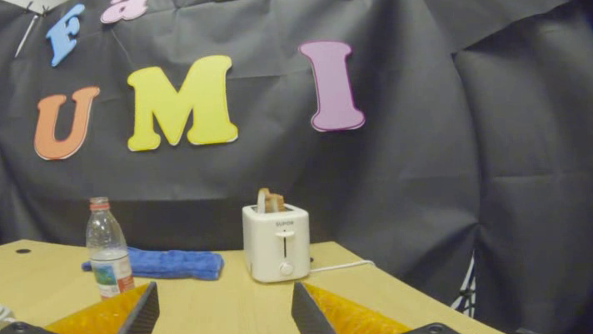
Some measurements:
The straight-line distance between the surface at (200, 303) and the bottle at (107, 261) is 8.3 inches.
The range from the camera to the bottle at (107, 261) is 11.7 inches.
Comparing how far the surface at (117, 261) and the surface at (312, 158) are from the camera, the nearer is the surface at (117, 261).
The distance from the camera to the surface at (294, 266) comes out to 20.8 inches.
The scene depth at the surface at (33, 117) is 28.4 inches.
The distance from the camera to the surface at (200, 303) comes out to 16.7 inches.
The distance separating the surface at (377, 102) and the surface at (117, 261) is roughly 30.7 inches.
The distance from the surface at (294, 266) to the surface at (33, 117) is 49.2 inches.
